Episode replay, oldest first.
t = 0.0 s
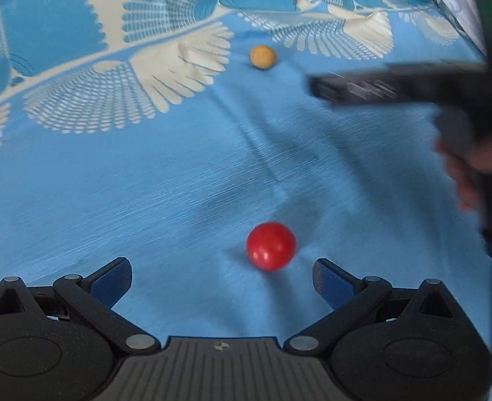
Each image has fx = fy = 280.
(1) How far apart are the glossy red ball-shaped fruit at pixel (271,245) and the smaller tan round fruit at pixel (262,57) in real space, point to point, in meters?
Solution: 0.203 meters
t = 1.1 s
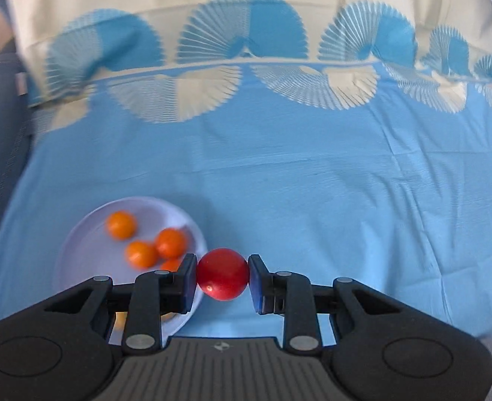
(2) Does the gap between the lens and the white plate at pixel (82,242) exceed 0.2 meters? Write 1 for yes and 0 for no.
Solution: 1
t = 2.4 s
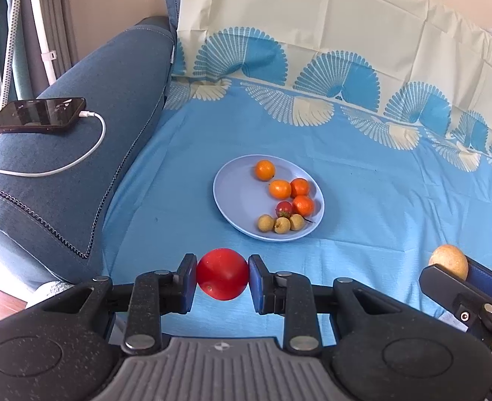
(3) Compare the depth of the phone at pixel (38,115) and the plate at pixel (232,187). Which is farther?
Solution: the plate
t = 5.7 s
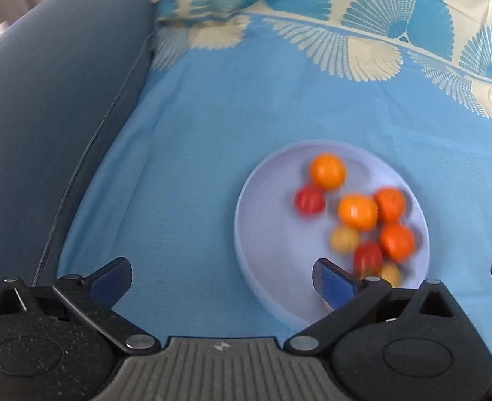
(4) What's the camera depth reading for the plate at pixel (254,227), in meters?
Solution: 0.247 meters
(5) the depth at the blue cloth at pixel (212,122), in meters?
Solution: 0.322 meters
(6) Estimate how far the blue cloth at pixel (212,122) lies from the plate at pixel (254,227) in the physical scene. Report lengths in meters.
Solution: 0.146 meters
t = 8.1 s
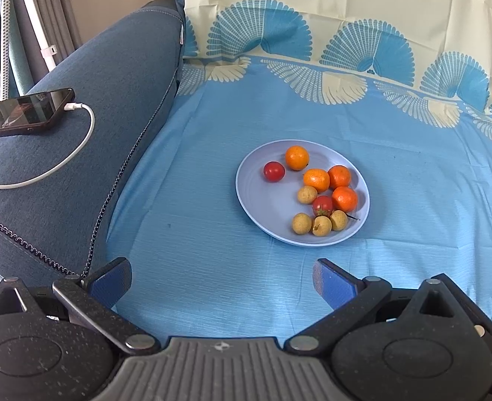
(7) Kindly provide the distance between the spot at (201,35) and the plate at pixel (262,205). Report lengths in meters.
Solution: 0.451 meters
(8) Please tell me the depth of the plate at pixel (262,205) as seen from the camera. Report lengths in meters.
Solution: 0.384 meters
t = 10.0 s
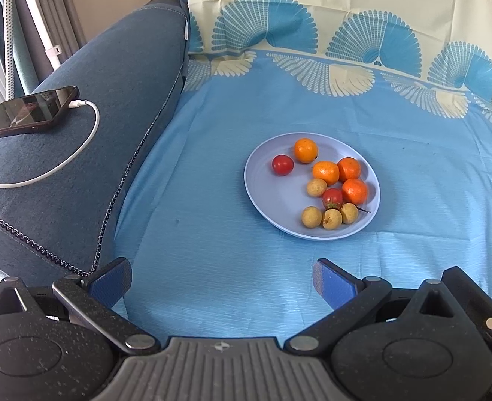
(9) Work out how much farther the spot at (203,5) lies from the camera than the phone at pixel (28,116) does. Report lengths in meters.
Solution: 0.278 meters
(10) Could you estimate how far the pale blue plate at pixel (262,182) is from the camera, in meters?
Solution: 0.391 meters
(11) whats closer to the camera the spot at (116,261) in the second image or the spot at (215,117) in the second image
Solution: the spot at (116,261) in the second image
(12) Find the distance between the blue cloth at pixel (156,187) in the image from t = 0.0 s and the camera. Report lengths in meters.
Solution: 0.196 meters
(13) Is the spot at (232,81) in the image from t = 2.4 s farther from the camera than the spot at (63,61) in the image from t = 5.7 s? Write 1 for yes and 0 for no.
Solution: 1
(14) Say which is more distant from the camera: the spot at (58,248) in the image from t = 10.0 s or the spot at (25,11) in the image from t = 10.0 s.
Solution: the spot at (25,11) in the image from t = 10.0 s
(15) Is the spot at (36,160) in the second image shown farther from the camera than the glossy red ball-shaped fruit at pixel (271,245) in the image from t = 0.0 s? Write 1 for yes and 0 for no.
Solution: 1
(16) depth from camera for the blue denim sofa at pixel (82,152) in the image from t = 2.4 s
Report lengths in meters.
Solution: 0.317 meters
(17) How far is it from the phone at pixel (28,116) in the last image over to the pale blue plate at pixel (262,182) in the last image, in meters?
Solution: 0.323 meters
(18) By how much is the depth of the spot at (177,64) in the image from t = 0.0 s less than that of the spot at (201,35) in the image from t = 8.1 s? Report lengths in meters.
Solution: 0.302 meters
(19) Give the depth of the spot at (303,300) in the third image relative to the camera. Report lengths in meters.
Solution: 0.087 meters
